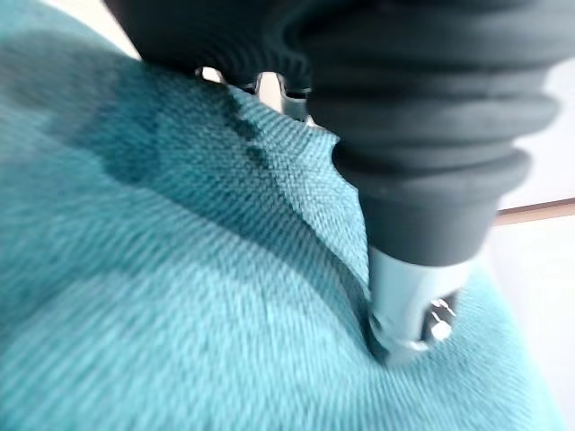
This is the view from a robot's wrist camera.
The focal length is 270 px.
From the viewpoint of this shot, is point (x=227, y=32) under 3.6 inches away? yes
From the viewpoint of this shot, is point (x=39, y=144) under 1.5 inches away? no
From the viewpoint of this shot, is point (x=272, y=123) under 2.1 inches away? no
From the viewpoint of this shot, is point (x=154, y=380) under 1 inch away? no
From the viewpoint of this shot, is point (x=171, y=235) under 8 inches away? yes
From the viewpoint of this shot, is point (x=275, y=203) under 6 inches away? yes
